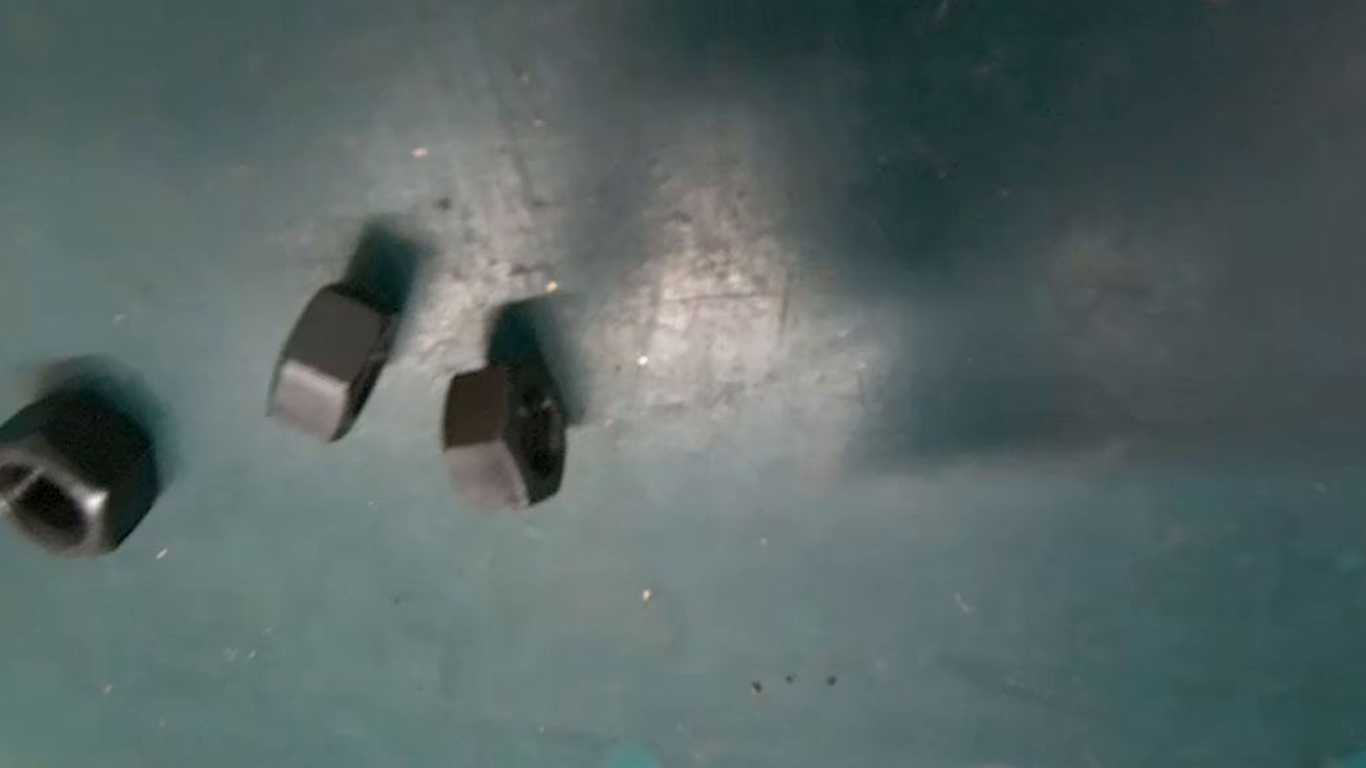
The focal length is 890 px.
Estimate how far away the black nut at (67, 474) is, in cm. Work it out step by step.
Actual span ≈ 2.6 cm
Opposite edges: (18, 532), (121, 412)
Span in the image = √((121 − 18)² + (532 − 412)²) = 158 px
Depth = focal length × actual span ÷ span in the image = 890 × 2.6 ÷ 158 = 14.6 cm
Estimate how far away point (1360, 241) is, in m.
0.09
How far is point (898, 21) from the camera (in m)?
0.09
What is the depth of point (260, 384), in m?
0.14
